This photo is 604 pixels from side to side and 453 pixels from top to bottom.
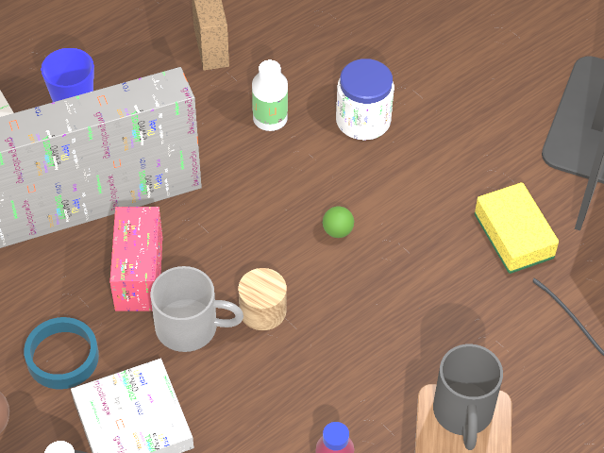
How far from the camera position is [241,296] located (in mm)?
1840

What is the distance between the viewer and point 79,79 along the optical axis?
6.766ft

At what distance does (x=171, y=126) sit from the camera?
73.83 inches

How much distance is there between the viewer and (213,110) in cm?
208.5

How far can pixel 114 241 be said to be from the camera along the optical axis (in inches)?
73.40

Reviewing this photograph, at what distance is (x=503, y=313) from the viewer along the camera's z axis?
1.893m

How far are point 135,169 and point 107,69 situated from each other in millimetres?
271

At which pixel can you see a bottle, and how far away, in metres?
(270, 97), 2.005 metres

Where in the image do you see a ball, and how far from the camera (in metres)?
(338, 222), 1.927 metres

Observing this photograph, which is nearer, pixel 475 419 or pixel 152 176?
pixel 475 419

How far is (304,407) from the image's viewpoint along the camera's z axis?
181.0 centimetres

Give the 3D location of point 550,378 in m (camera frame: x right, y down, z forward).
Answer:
(0.316, 0.194, 1.838)

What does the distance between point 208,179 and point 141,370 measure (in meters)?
0.331

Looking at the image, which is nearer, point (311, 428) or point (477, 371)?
point (477, 371)

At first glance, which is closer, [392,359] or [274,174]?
[392,359]

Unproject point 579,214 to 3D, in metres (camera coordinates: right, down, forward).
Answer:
(0.354, -0.015, 1.840)

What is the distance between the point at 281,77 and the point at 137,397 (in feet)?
1.659

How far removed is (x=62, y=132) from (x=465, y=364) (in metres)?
0.591

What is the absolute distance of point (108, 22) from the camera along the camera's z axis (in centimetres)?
218.3
